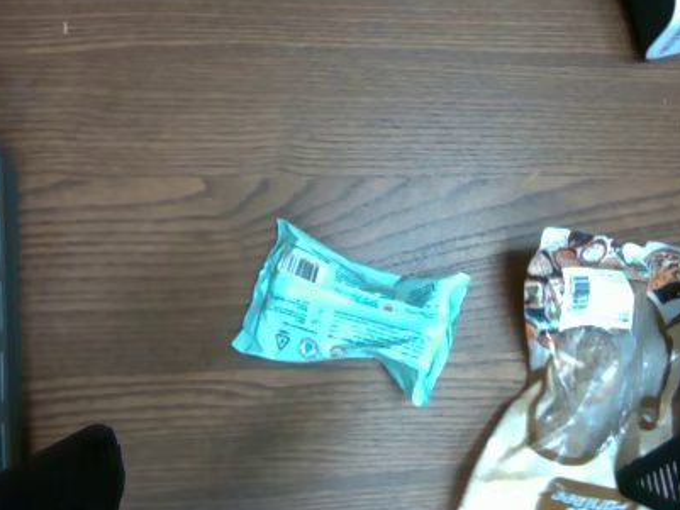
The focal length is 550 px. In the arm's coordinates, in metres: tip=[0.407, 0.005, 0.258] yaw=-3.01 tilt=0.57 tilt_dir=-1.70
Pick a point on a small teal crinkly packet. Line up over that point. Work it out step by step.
Small teal crinkly packet: at (336, 310)
Spot straight below the gripper: (338, 357)
Error right in the picture ≈ -0.001 m
Error up in the picture ≈ 0.027 m
Picture right, in the arm's axes = (cos(yaw), sin(yaw)) = (cos(-3.01), sin(-3.01)) = (-0.991, -0.131)
Picture up, in the arm's axes = (-sin(yaw), cos(yaw)) = (0.131, -0.991)
Move = error right * picture right + error up * picture up = -0.001 * (-0.991, -0.131) + 0.027 * (0.131, -0.991) = (0.005, -0.027) m
Target = tip + move = (0.407, 0.005) + (0.005, -0.027) = (0.412, -0.022) m
Distance to move = sqrt(0.005^2 + (-0.027)^2) = 0.027 m
Lined up before the move (within 0.02 m)? 0.027 >= 0.02, so no
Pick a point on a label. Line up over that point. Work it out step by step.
Label: at (599, 297)
Spot straight below the gripper: (338, 357)
Error right in the picture ≈ 0.166 m
Error up in the picture ≈ 0.037 m
Picture right, in the arm's axes = (cos(yaw), sin(yaw)) = (cos(-3.01), sin(-3.01)) = (-0.991, -0.131)
Picture up, in the arm's axes = (-sin(yaw), cos(yaw)) = (0.131, -0.991)
Move = error right * picture right + error up * picture up = 0.166 * (-0.991, -0.131) + 0.037 * (0.131, -0.991) = (-0.160, -0.058) m
Target = tip + move = (0.407, 0.005) + (-0.160, -0.058) = (0.247, -0.053) m
Distance to move = sqrt((-0.160)^2 + (-0.058)^2) = 0.170 m
Lined up before the move (within 0.02 m)? 0.170 >= 0.02, so no
